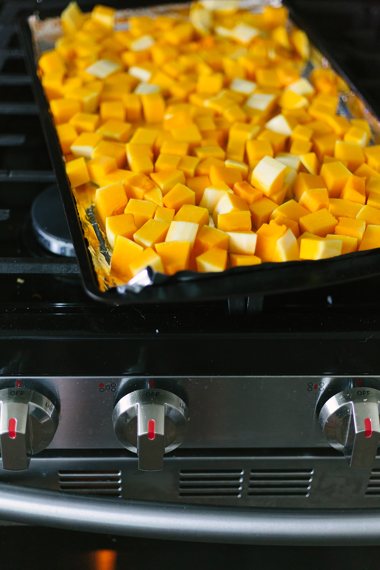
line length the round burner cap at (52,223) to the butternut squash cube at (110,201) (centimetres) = 5.6
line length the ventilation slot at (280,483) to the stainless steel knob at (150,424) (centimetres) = 13.0
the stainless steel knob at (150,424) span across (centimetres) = 4.8
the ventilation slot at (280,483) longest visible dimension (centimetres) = 4.6
